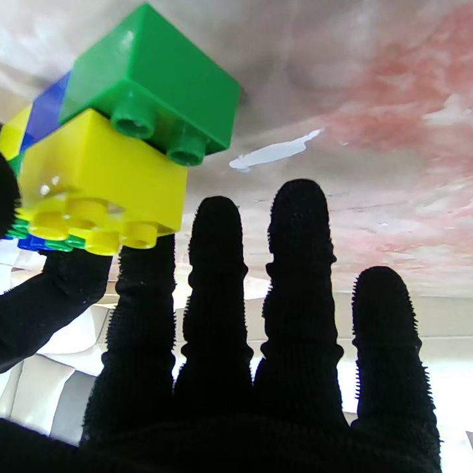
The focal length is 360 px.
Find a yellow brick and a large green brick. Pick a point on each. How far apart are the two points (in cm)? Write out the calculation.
Yellow brick: pixel (104, 186), depth ≈ 8.4 cm
Large green brick: pixel (144, 77), depth ≈ 7.8 cm
Offset in the image plane ≈ 2.5 cm
Depth offset = 8.4 − 7.8 = 0.6 cm
Total distance = √(offset in the image plane² + depth offset²) = √(2.5² + 0.6²) = 2.6 cm
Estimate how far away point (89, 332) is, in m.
0.704
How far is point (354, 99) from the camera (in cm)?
10.1
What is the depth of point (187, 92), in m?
0.087
